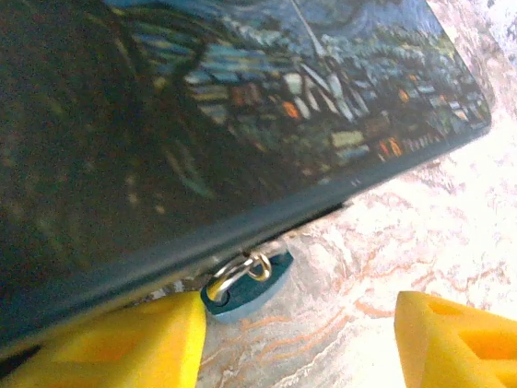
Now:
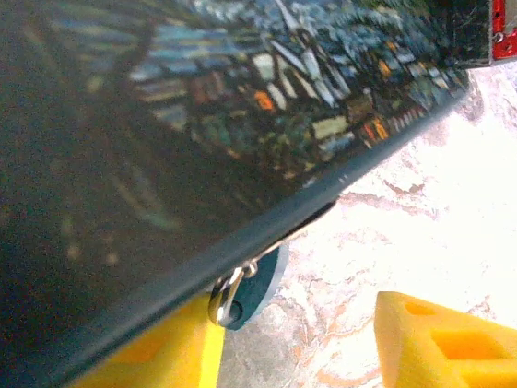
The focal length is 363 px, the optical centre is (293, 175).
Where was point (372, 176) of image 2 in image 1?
hidden
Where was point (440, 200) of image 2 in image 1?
[455, 177]
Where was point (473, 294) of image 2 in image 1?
[488, 259]
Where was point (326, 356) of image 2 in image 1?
[362, 289]
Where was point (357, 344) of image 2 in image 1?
[386, 284]
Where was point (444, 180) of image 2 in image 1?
[459, 160]
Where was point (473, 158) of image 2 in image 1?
[485, 144]
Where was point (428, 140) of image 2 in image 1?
hidden
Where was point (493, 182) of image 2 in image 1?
[505, 167]
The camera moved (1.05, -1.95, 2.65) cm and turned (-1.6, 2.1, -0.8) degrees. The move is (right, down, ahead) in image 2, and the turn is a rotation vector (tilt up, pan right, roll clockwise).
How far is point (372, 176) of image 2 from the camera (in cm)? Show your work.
In image 1: hidden, so can't triangulate
Depth by eye ≈ 18.8 cm
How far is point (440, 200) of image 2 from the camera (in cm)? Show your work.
In image 1: (455, 177)
Lens distortion: small
With the camera's turn undone = (455, 177) rotated by (1.6, -2.1, 0.8) degrees = (439, 169)
Parallax in y = 169 − 200 = -31 px
Pixels from centre = 169 − 175 = -6 px
Depth = (focal length × move down − pixels from centre × move ahead) ÷ parallax = (363 × (-1.95) − (-6) × 2.65) ÷ (-31) = (-707.85 − (-15.9)) ÷ (-31) = -691.95 ÷ (-31) = 22.3 cm
